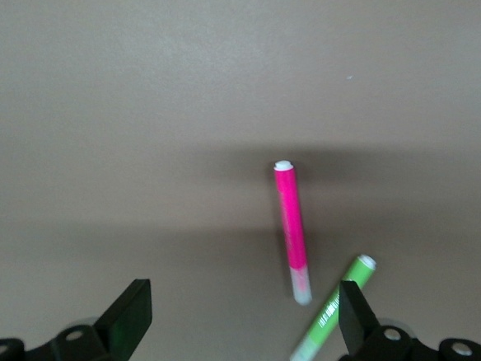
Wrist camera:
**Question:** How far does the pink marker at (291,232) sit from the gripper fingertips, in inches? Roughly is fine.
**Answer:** About 5 in

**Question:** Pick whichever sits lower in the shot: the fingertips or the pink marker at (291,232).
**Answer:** The fingertips

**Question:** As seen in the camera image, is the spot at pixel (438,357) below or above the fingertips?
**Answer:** Below

